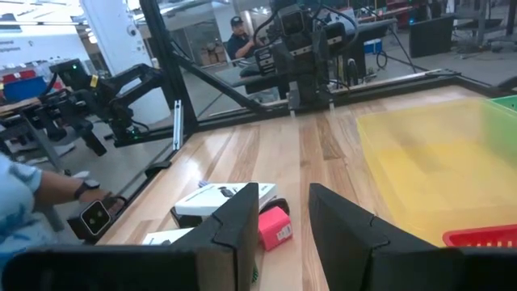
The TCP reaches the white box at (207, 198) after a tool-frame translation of 3.3 inches to the left, 5.3 inches down and 8.5 inches forward.
